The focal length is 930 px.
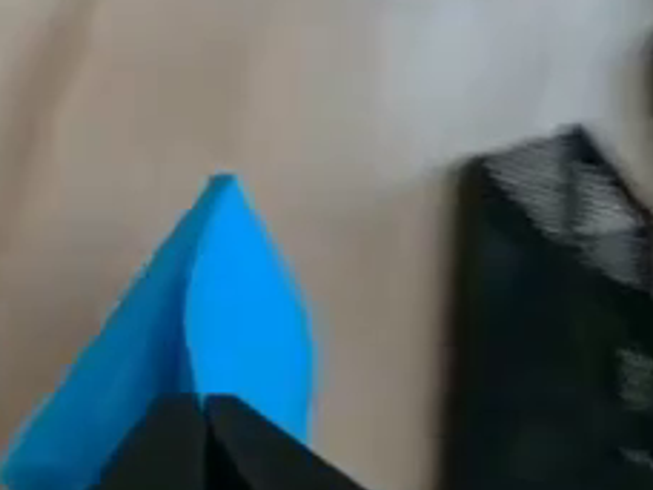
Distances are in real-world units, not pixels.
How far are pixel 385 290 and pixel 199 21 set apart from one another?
86mm

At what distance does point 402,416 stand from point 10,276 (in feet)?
0.401

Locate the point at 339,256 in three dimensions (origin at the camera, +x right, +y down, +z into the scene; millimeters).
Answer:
(2, 3, 238)

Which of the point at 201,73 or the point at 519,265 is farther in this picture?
the point at 519,265

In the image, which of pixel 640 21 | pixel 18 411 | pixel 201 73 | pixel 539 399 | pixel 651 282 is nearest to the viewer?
pixel 18 411

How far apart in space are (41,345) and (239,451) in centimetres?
8.0

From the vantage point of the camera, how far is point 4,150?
0.158 metres

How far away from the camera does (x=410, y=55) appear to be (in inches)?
11.71

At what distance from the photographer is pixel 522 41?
0.377m

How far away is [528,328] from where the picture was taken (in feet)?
0.891

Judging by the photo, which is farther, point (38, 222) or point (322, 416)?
point (322, 416)

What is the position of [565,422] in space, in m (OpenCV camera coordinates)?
(0.061, 0.047, 0.262)

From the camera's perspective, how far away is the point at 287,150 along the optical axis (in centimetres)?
23.1

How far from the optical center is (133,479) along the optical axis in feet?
0.251

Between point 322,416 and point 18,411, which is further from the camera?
point 322,416

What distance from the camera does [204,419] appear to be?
0.095 meters

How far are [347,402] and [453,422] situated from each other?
0.144 feet

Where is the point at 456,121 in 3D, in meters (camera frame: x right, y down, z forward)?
(0.039, -0.039, 0.312)

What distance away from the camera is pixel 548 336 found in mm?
272

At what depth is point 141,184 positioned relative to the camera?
0.185 metres

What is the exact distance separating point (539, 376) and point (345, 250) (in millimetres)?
66

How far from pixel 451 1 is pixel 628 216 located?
0.299 feet

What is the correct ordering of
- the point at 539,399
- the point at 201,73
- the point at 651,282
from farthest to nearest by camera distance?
the point at 651,282 → the point at 539,399 → the point at 201,73
